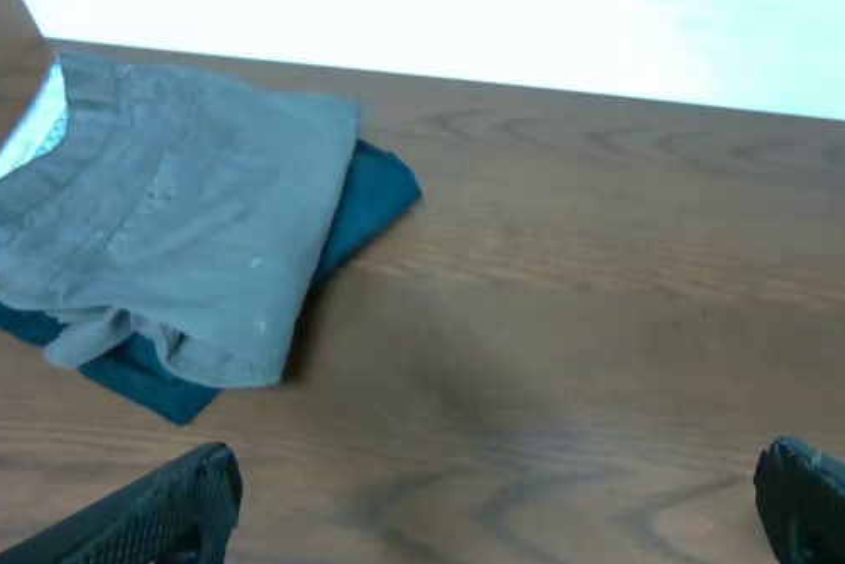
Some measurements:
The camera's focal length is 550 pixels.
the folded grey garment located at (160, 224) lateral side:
Left.
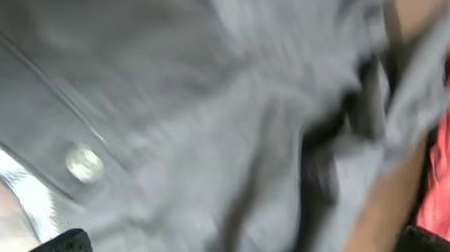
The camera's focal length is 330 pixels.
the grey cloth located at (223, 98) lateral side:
Left.
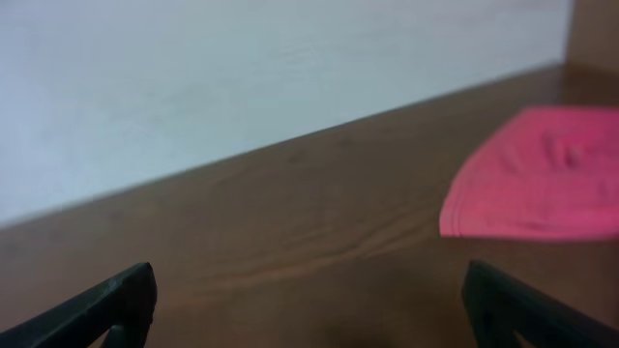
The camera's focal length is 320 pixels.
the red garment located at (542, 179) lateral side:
Right.
